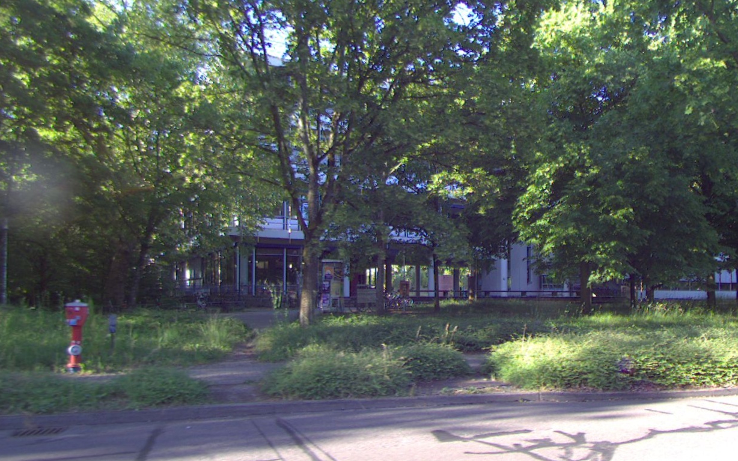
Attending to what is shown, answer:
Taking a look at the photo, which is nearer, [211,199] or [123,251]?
[211,199]

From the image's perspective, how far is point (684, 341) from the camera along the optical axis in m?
10.1

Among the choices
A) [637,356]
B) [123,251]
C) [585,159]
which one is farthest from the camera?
[123,251]

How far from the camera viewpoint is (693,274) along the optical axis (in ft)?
76.0

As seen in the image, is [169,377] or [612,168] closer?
[169,377]

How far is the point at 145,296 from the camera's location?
38.0 meters

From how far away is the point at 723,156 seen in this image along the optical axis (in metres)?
22.9

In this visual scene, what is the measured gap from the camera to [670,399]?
824 cm

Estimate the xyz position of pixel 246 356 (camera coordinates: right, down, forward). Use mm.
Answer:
(-2692, 2705, 13247)

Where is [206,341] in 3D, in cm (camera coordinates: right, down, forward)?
(-382, 255, 1428)

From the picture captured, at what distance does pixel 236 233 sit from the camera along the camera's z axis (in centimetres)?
4443

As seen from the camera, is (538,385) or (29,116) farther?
(29,116)

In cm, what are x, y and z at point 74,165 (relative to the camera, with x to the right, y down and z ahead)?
(-1049, -219, 2263)

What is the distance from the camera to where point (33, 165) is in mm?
21471

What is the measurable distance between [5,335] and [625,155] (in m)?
18.1

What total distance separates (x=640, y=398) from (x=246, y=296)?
34.1 meters

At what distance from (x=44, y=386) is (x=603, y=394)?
8.18 meters

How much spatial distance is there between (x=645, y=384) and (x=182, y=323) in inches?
477

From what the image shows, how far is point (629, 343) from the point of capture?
9896 mm

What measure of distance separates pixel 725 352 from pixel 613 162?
12011mm

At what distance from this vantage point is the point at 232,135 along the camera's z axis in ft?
46.6

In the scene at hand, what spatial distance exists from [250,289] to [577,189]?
30234 mm

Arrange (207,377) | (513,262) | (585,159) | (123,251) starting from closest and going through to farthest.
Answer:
1. (207,377)
2. (585,159)
3. (123,251)
4. (513,262)
